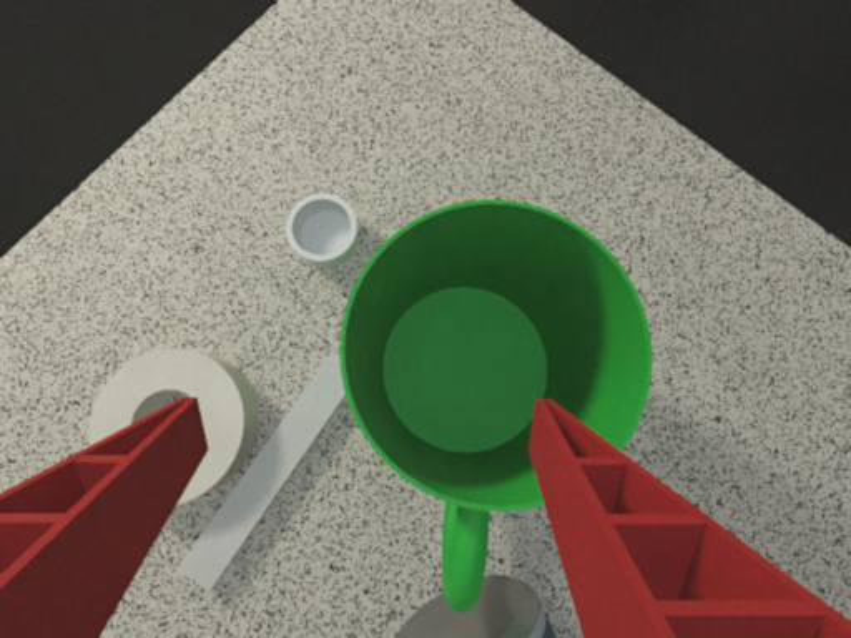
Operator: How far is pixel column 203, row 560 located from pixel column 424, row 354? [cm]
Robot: 14 centimeters.
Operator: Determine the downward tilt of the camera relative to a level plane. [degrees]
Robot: 80 degrees.
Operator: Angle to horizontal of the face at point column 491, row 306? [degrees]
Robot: 0 degrees.
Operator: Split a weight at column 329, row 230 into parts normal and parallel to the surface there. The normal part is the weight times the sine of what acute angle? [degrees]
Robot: 90 degrees.
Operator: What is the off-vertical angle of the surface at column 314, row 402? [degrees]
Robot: 90 degrees.
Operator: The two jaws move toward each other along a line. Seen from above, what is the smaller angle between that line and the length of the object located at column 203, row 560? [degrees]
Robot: 57 degrees.
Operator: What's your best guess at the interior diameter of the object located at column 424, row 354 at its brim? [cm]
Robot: 8 centimeters.
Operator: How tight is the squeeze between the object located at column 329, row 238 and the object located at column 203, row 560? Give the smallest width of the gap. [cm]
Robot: 4 centimeters.
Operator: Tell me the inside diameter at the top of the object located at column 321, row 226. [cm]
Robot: 3 centimeters.
